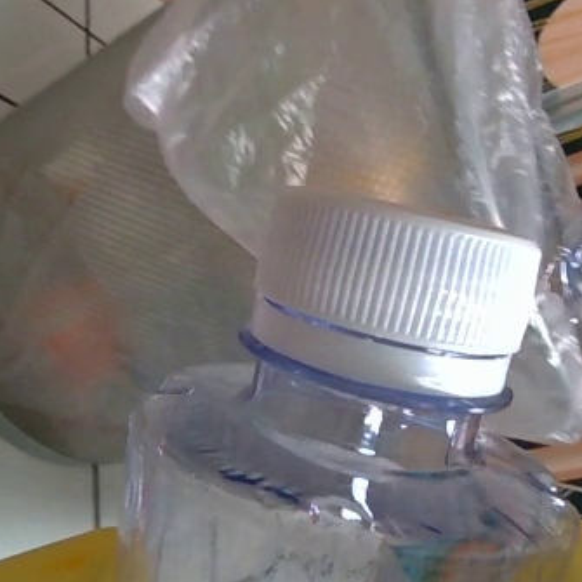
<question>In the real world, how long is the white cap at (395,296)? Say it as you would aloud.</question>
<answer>Three centimetres</answer>
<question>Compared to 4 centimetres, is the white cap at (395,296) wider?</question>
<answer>No</answer>
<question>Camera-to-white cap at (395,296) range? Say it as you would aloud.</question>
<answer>Seven centimetres</answer>
